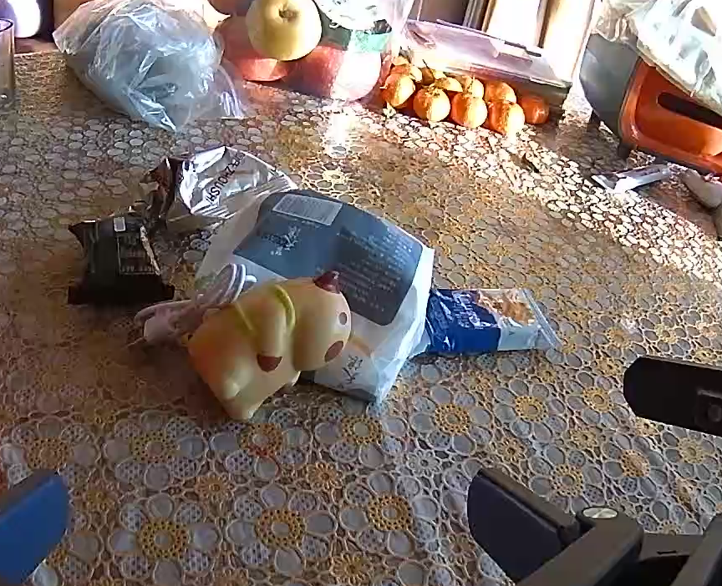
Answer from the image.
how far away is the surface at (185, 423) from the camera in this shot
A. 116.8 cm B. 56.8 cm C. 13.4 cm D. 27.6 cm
D

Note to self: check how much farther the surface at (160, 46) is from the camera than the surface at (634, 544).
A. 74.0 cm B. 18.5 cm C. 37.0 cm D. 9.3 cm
C

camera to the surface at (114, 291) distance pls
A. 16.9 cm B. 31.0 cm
B

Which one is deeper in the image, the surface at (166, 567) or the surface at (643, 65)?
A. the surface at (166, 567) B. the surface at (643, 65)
B

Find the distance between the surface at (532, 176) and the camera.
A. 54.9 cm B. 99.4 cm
A

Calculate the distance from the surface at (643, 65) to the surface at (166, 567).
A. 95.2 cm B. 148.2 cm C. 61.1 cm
C

